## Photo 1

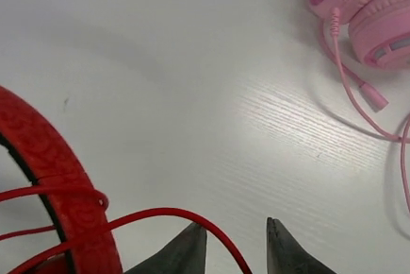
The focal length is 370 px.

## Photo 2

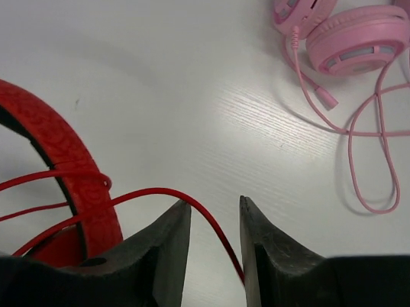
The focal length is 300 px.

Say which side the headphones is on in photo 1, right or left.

right

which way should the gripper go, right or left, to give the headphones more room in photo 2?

left

